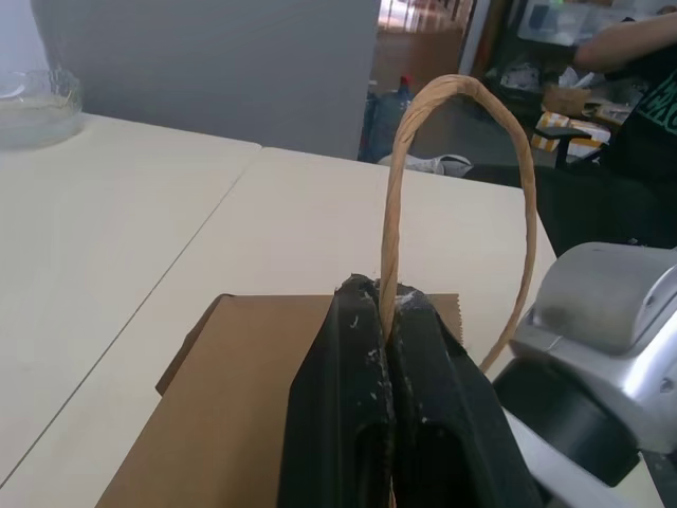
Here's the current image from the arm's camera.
Query: Of the two, pixel column 128, row 413 and pixel column 471, row 374, which one is farther back? Answer in a sentence.
Result: In this photo, of pixel column 128, row 413 and pixel column 471, row 374, the more distant one is pixel column 128, row 413.
Query: Is the camera closer to pixel column 646, row 391 than to pixel column 245, row 193?
Result: Yes
Query: I want to know how far pixel column 602, row 302 is from the camera. Answer in a sentence.
Result: The picture puts pixel column 602, row 302 at a depth of 15 cm.
Query: What's the distance to pixel column 206, row 338 from the camera position? Answer in a sentence.
Result: From the viewpoint of this photo, pixel column 206, row 338 is 18 cm away.
Query: From where this photo was taken, how far away is pixel column 638, row 289? Answer in a sentence.
Result: The picture puts pixel column 638, row 289 at a depth of 14 cm.
Query: What's the distance between pixel column 245, row 193 and pixel column 602, row 302? Answer in a sentence.
Result: The segment joining pixel column 245, row 193 and pixel column 602, row 302 has a length of 43 cm.
